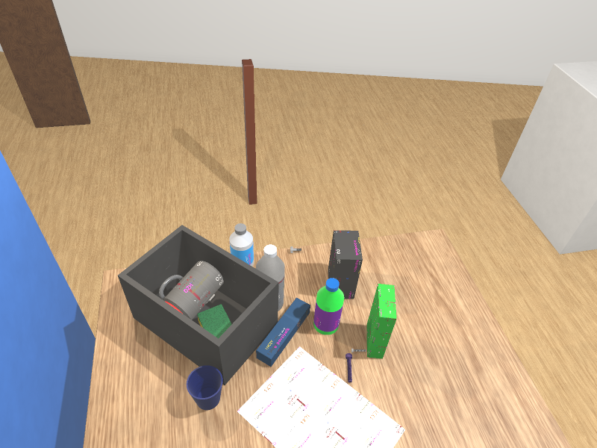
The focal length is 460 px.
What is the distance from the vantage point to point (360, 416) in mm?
1001

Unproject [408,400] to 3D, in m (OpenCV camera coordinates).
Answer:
(0.246, 0.395, 1.030)

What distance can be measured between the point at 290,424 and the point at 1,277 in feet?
2.145

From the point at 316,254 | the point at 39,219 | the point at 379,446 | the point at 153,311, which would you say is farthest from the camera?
the point at 39,219

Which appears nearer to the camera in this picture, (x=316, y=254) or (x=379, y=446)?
(x=379, y=446)

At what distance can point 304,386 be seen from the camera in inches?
41.05

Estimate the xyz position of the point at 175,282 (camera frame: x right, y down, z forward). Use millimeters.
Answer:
(-324, 155, 1215)

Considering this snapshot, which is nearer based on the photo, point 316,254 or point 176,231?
point 176,231

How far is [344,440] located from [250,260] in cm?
51.3

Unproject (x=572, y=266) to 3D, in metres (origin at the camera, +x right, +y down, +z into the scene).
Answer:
(1.450, 0.223, 2.433)

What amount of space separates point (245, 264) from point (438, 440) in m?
0.563

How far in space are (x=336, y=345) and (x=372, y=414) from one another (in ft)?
0.592

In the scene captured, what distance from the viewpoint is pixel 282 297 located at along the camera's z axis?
1.160 m

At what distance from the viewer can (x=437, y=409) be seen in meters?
1.019

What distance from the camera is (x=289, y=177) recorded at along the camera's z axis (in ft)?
9.339

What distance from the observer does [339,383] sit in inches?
41.39

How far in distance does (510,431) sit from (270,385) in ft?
1.733

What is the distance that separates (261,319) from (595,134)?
196.6 cm

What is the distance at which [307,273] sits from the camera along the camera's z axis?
1273 mm

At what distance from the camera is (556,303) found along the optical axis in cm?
225.5

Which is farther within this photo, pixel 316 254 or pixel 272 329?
pixel 316 254

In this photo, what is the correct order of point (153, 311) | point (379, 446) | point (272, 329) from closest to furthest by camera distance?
1. point (379, 446)
2. point (153, 311)
3. point (272, 329)

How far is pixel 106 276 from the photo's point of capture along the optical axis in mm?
1235
